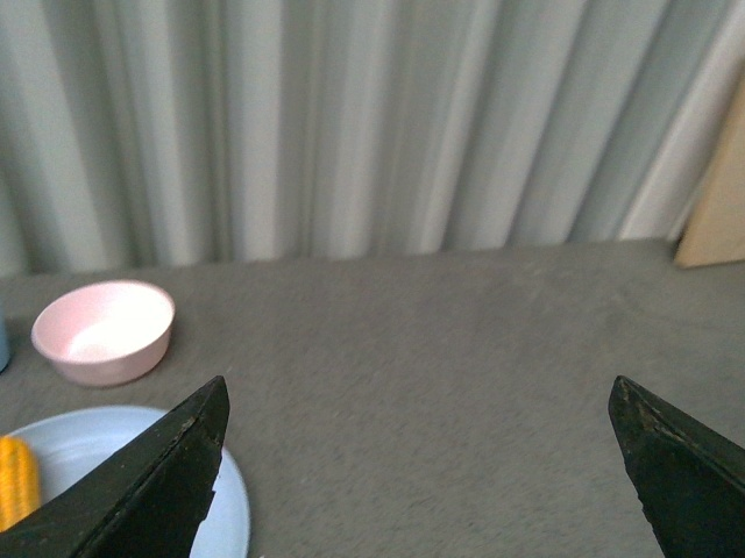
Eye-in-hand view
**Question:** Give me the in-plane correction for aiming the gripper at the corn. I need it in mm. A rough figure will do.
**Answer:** 249 millimetres left and 196 millimetres down.

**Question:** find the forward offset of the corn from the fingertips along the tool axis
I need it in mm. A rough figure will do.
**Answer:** It's 130 millimetres.

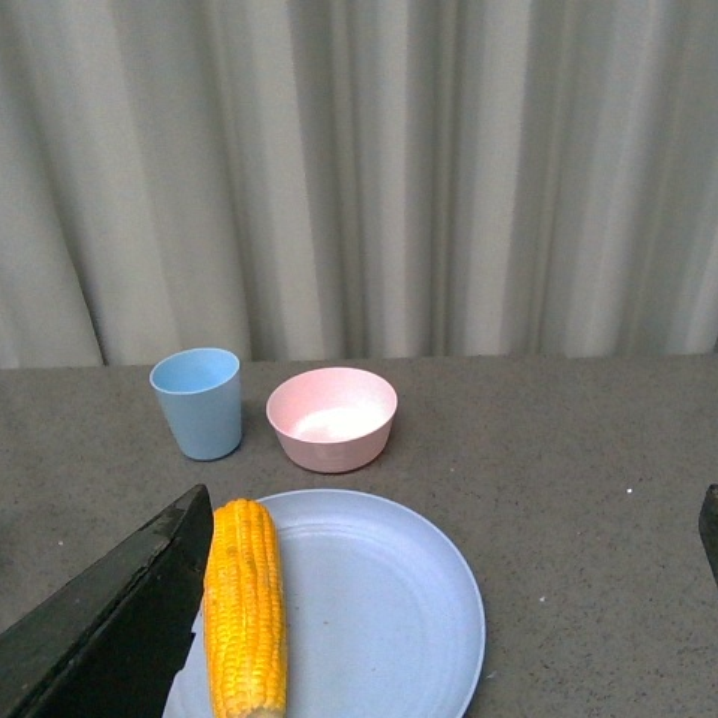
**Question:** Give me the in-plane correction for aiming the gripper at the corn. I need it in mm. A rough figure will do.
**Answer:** 98 millimetres left and 228 millimetres down.

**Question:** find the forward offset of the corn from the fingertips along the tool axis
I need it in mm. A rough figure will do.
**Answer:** It's 151 millimetres.

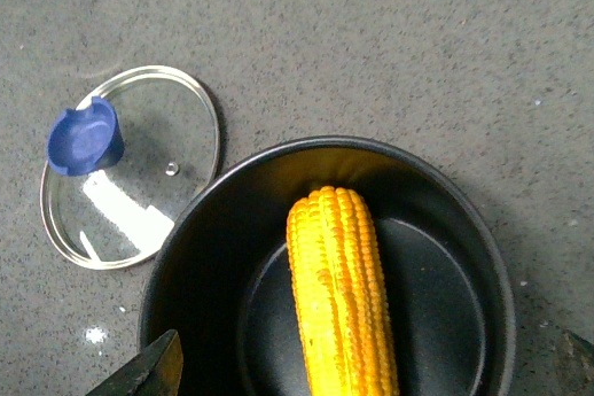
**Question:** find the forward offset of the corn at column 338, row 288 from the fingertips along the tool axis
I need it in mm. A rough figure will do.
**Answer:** It's 110 millimetres.

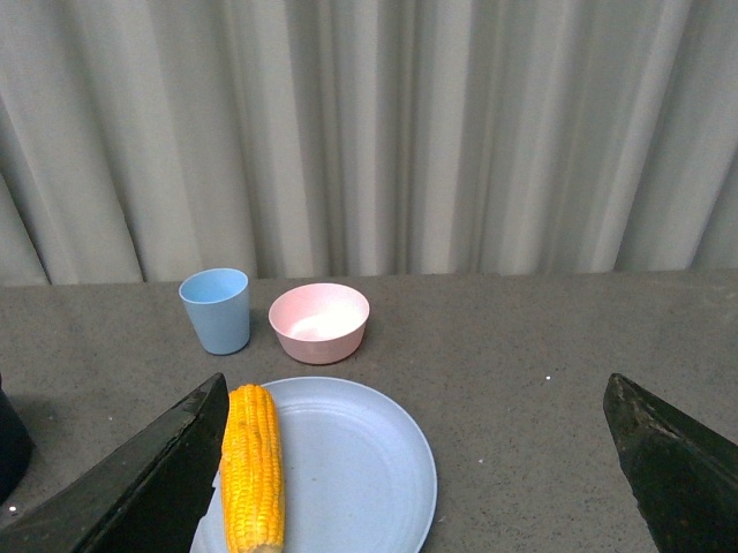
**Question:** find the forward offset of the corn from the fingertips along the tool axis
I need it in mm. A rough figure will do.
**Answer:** It's 141 millimetres.

